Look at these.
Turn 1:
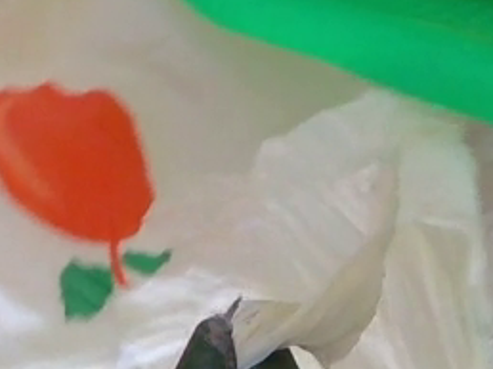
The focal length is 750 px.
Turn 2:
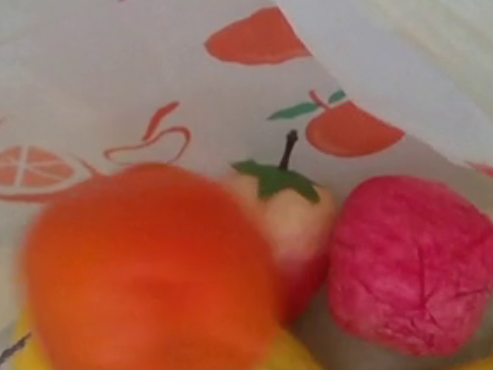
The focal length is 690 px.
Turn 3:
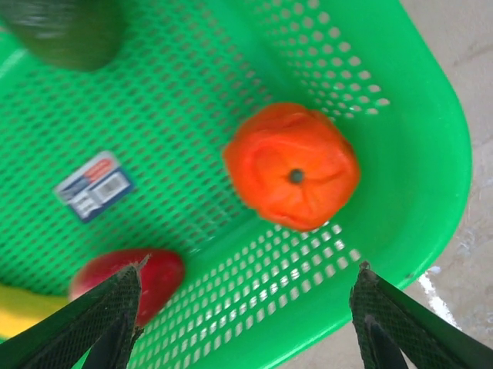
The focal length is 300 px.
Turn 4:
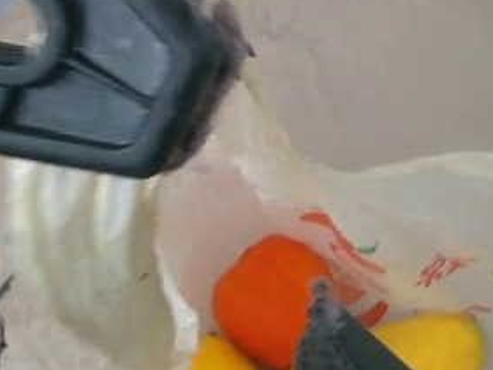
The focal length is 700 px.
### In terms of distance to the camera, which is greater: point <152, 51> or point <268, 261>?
point <268, 261>

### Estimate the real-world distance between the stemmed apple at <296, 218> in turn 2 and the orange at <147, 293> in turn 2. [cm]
approx. 7.2 cm

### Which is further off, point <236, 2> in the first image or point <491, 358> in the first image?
point <491, 358> in the first image

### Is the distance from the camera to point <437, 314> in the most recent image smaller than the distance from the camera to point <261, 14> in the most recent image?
yes

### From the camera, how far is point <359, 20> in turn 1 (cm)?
approx. 19.4 cm

